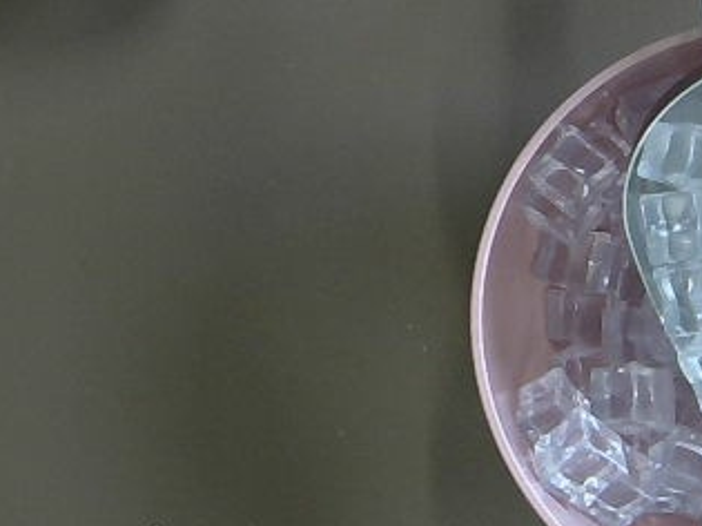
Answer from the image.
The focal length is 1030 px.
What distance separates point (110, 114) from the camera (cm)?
Approx. 44 centimeters.
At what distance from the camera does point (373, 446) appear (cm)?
Approx. 44 centimeters.
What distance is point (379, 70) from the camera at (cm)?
Approx. 44 centimeters.
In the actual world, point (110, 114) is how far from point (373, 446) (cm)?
Approx. 18 centimeters.
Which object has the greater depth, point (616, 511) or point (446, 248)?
Point (446, 248).
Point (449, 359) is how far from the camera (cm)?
Approx. 44 centimeters.
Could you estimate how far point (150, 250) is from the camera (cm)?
Approx. 44 centimeters.
